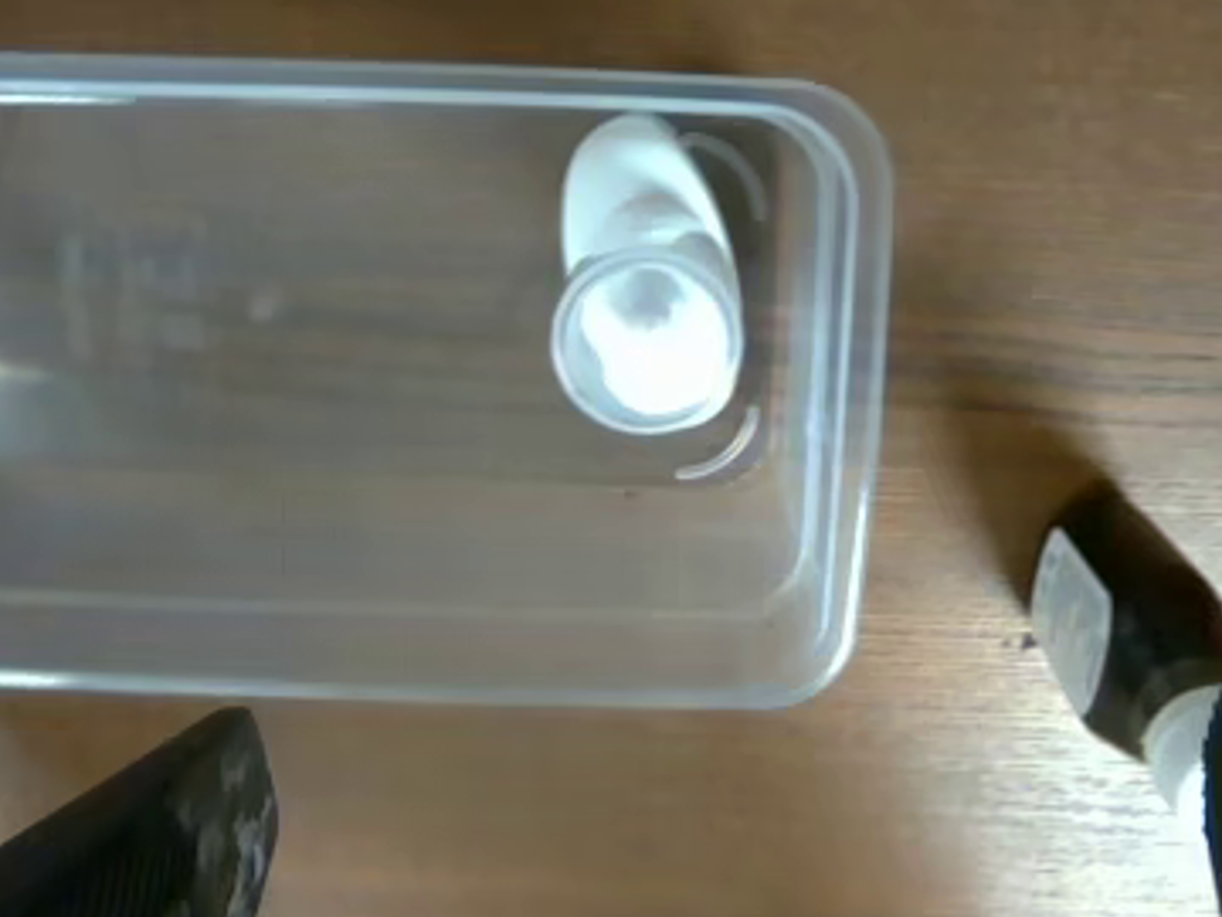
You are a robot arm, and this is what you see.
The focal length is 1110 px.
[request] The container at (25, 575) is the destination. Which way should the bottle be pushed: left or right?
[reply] left
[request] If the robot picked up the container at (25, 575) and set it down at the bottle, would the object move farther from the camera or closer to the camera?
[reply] closer
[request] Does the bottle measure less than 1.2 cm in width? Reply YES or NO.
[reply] NO
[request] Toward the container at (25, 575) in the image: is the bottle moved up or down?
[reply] down
